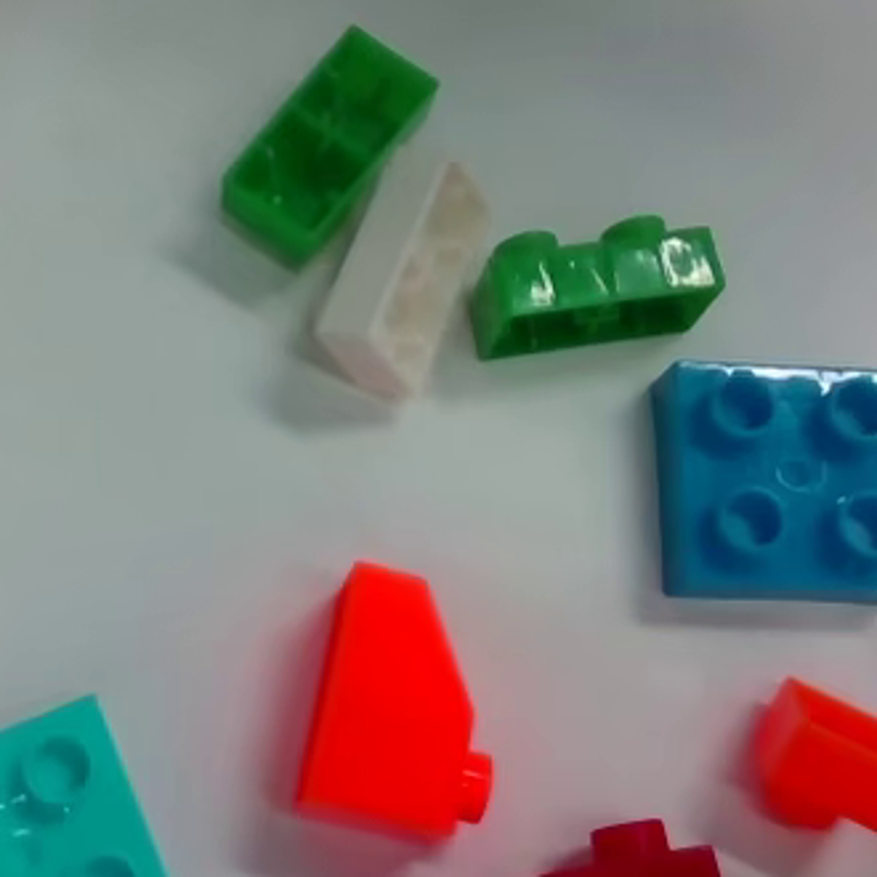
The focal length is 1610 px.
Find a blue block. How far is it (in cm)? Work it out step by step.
Location: (782, 469)
Edge pixels: (785, 368), (785, 596)
Apparent span = 596 - 368 = 228 px
True span ≈ 3.2 cm
Depth = focal length × true span / apparent span = 1610 × 3.2 / 228 = 22.6 cm
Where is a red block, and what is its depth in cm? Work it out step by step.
Location: (391, 761)
Edge pixels: (385, 828), (433, 604)
Apparent span = √((433 - 385)² + (828 - 604)²) = 229 px
True span ≈ 2.9 cm
Depth = focal length × true span / apparent span = 1610 × 2.9 / 229 = 20.4 cm
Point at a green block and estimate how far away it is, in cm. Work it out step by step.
Location: (309, 168)
Edge pixels: (255, 236), (397, 53)
Apparent span = √((397 - 255)² + (236 - 53)²) = 232 px
True span ≈ 3.4 cm
Depth = focal length × true span / apparent span = 1610 × 3.4 / 232 = 23.6 cm
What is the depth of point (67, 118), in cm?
24.3
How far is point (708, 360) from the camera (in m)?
0.24
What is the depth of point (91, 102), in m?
0.24
